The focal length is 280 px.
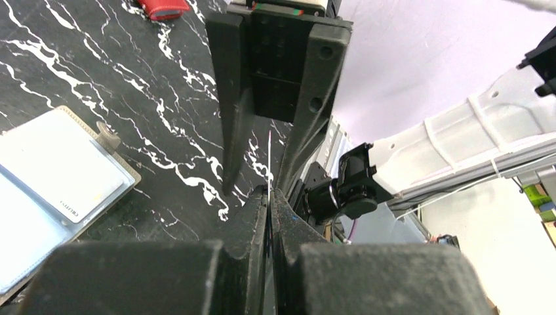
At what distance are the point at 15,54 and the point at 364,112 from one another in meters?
0.612

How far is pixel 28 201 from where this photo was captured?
0.221 m

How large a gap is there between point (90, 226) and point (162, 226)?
2.64 inches

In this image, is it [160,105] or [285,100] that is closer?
[285,100]

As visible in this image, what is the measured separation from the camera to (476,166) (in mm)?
550

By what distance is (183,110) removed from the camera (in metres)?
0.389

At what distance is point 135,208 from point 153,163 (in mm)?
59

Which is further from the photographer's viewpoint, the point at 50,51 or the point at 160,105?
the point at 160,105

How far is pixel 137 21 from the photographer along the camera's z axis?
15.59 inches

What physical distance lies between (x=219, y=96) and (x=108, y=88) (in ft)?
0.679

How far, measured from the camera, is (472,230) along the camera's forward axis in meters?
2.037

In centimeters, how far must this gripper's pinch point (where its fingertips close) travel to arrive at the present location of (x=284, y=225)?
5.6

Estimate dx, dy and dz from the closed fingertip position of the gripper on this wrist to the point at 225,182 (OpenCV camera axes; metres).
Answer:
(-0.032, -0.001, 0.058)

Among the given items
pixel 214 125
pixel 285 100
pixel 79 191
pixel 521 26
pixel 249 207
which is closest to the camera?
pixel 249 207

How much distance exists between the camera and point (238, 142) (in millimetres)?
203

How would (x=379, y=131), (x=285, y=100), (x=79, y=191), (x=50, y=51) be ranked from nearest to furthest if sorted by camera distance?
(x=285, y=100), (x=79, y=191), (x=50, y=51), (x=379, y=131)

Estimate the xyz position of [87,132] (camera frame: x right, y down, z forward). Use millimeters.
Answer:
(-185, -28, 280)

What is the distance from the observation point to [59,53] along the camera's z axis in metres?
0.300

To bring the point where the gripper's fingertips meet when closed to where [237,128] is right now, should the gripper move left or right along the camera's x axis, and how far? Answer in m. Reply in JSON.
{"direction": "left", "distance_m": 0.022}

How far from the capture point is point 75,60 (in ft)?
1.016

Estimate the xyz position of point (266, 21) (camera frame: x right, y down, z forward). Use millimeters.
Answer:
(-4, -82, 167)

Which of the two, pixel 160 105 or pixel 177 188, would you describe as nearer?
pixel 177 188

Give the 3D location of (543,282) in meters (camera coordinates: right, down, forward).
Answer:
(1.745, 0.789, 1.813)

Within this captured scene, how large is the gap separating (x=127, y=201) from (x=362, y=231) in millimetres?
461

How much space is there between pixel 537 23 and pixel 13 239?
0.735 meters

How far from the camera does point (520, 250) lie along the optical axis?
1887 millimetres

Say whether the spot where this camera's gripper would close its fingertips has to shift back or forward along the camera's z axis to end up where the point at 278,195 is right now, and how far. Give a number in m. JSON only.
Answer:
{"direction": "back", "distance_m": 0.019}
